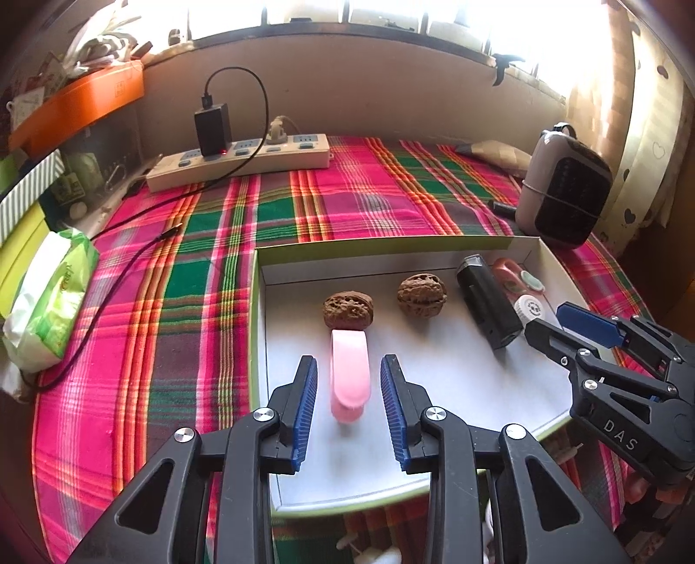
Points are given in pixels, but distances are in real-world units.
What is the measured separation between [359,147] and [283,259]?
0.984ft

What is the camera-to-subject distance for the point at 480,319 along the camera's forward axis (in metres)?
0.172

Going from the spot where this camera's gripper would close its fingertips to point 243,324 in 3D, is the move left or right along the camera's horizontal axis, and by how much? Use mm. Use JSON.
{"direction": "left", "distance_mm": 67}

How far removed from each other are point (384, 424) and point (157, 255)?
0.760 ft

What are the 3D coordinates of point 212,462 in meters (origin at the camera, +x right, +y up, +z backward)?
(-0.042, -0.052, -0.063)

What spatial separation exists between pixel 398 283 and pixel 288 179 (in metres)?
0.189

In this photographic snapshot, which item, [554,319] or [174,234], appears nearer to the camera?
[554,319]

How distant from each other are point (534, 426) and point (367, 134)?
0.499m

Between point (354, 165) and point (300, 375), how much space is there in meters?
0.307

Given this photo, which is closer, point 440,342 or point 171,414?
point 171,414

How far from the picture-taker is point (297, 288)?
0.184 meters

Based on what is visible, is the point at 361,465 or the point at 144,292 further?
the point at 144,292

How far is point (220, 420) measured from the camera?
125 mm

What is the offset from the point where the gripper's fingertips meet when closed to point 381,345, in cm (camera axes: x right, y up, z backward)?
(2.1, 0.4, -3.2)

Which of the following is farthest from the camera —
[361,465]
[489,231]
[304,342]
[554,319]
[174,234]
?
[489,231]

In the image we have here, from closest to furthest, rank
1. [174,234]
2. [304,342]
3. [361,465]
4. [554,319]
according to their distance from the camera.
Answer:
[361,465] < [304,342] < [554,319] < [174,234]

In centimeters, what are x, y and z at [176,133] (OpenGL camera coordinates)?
(-31.7, 30.0, -35.5)

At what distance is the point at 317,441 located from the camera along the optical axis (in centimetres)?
12.3

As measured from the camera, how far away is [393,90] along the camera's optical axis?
14.65 inches

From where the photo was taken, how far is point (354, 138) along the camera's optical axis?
40.3 cm

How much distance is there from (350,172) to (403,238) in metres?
0.184

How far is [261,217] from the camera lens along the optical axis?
23.8cm

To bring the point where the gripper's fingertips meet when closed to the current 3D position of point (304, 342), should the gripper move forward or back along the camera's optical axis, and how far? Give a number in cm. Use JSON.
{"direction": "forward", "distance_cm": 2.9}

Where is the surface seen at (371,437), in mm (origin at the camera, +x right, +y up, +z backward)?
(13, -75, -127)

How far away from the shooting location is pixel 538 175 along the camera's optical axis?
0.206m

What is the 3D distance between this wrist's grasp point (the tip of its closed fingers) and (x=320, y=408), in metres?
0.031

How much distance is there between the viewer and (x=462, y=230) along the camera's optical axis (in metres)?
0.251
